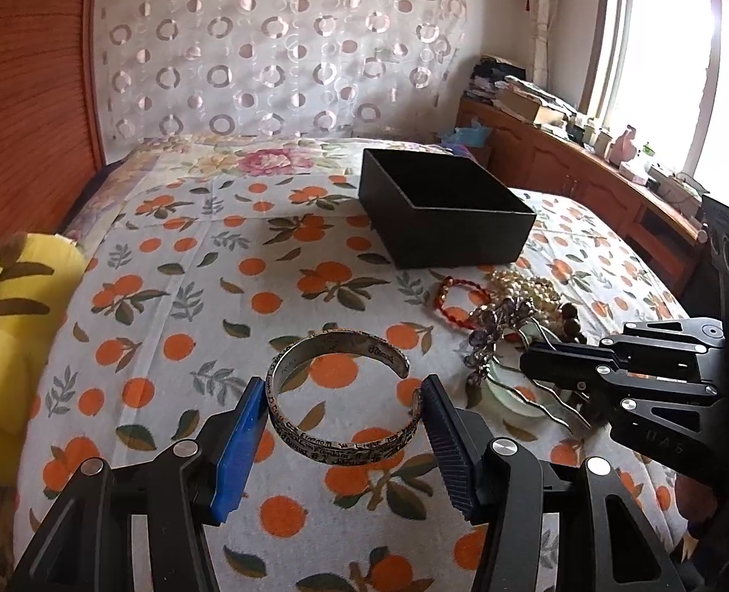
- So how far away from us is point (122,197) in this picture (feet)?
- Close to 2.3 feet.
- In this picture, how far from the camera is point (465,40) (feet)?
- 5.5 feet, roughly.
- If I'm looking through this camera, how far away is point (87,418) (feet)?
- Somewhere near 0.4 feet.
